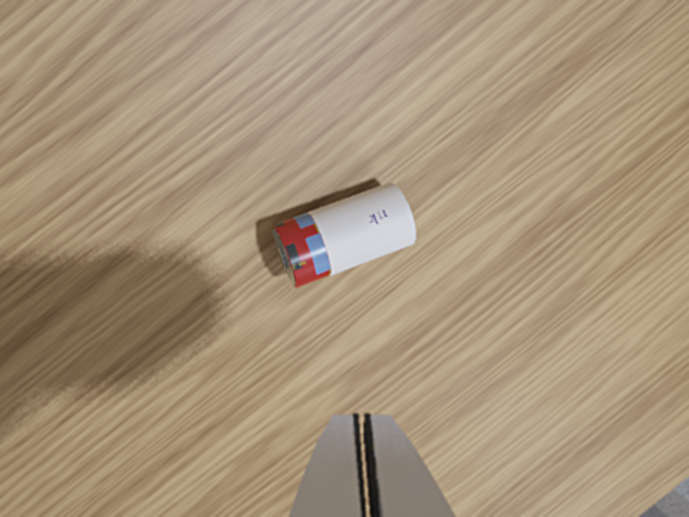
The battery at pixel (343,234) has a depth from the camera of 9.8 inches.
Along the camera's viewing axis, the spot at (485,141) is 11.1 inches out.
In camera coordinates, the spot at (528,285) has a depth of 12.4 inches.
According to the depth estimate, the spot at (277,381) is 11.4 inches from the camera.
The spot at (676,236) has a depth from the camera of 13.2 inches.
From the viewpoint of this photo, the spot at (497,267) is 12.1 inches away.
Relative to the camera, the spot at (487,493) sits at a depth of 14.0 inches.
